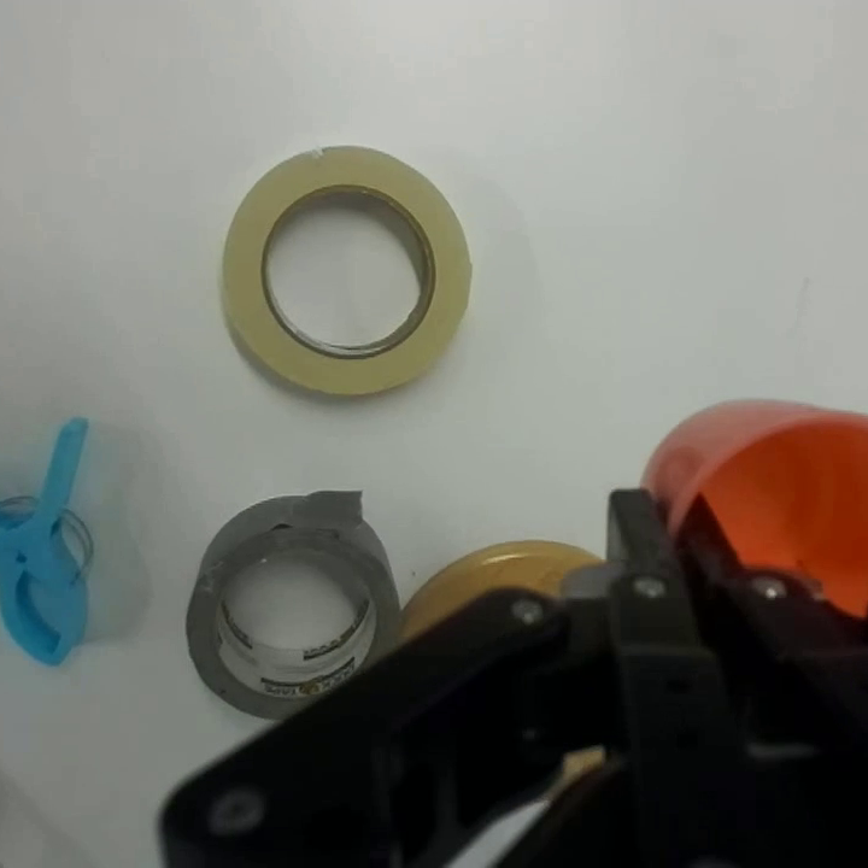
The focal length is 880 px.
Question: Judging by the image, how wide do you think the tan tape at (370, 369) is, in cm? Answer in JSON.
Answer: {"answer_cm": 11.6}

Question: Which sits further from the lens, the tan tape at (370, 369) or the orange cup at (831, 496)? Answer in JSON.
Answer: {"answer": "tan tape"}

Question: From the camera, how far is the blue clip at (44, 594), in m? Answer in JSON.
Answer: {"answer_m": 0.439}

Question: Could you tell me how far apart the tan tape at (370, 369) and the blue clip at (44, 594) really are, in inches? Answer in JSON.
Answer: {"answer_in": 7.8}

